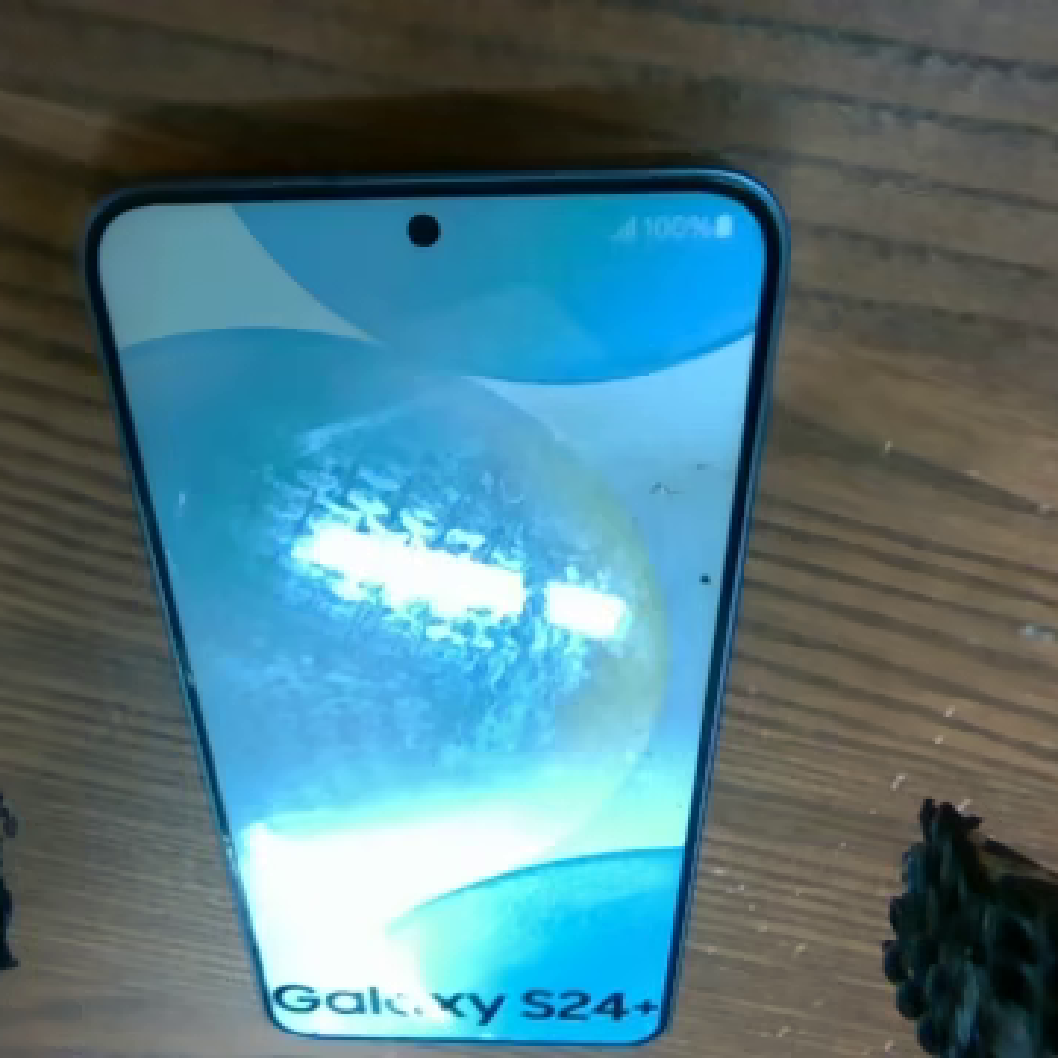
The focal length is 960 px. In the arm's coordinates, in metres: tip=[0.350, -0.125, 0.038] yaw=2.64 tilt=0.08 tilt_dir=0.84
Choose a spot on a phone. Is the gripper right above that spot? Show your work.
Phone: pixel (439, 362)
Going straight down, the gripper lands at: (462, 647)
Gap right in the picture ≈ -0.002 m
Gap up in the picture ≈ 0.040 m
Picture right, in the arm's axes = (cos(yaw), sin(yaw)) = (cos(2.64), sin(2.64)) = (-0.877, 0.481)
Picture up, in the arm's axes = (-sin(yaw), cos(yaw)) = (-0.481, -0.877)
Move = gap right · picture right + gap up · picture up = -0.002 · (-0.877, 0.481) + 0.040 · (-0.481, -0.877) = (-0.017, -0.036) m
New position = tip + move = (0.350, -0.125) + (-0.017, -0.036) = (0.333, -0.161) m
Length of the move = √((-0.017)² + (-0.036)²) = 0.040 m
Lined up (within 0.02 m)? 0.040 ≥ 0.02, so no
